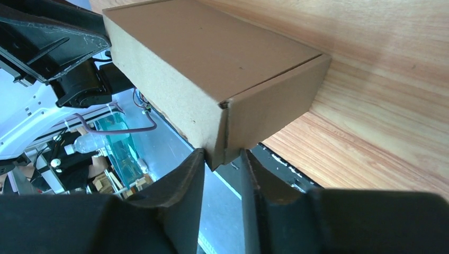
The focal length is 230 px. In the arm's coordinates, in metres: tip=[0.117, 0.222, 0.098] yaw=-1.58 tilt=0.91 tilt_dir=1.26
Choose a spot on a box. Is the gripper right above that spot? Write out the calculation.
Box: pixel (226, 76)
Spot straight below the gripper: (296, 106)
Offset right in the picture: about -0.002 m
Offset up in the picture: about 0.049 m
Picture right, in the arm's axes = (cos(yaw), sin(yaw)) = (cos(-1.58), sin(-1.58)) = (-0.009, -1.000)
Picture up, in the arm's axes = (-sin(yaw), cos(yaw)) = (1.000, -0.009)
Move = offset right * picture right + offset up * picture up = -0.002 * (-0.009, -1.000) + 0.049 * (1.000, -0.009) = (0.049, 0.002) m
Goal = tip + move = (0.117, 0.222) + (0.049, 0.002) = (0.166, 0.224) m
Distance to move = sqrt(0.049^2 + 0.002^2) = 0.049 m
Lined up (within 0.02 m)? 0.049 >= 0.02, so no
